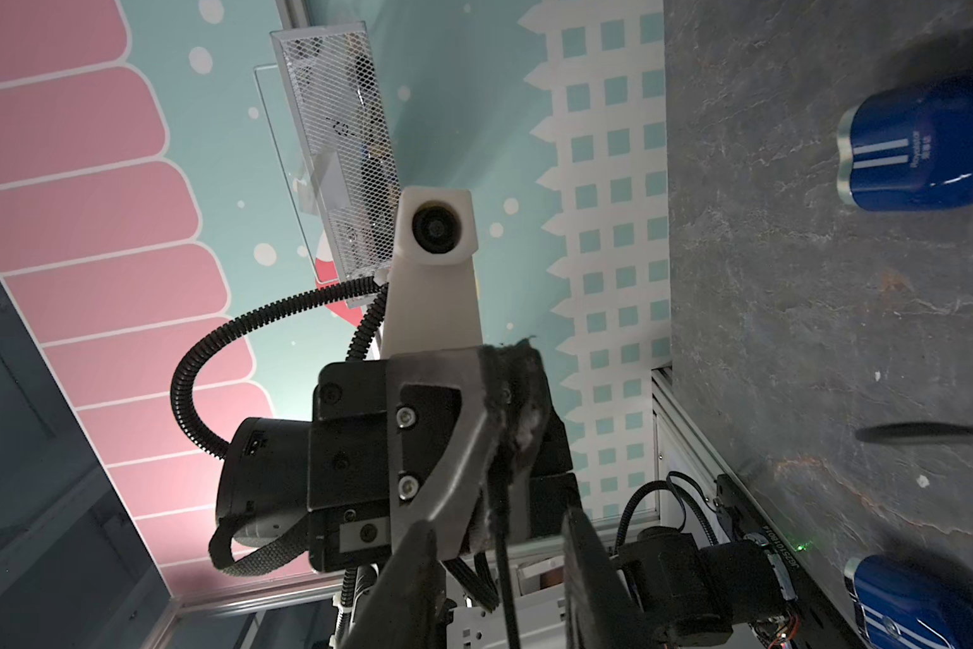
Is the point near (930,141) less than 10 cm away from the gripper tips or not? no
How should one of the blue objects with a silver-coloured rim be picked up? Grip its sides gently but firmly.
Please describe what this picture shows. The picture shows black and white robotic equipment with cables beside a grey marbled surface holding blue objects, in front of a wall decorated in pink, teal and white.
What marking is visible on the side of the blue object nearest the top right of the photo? It bears two parallel pale stripes beside some small lettering.
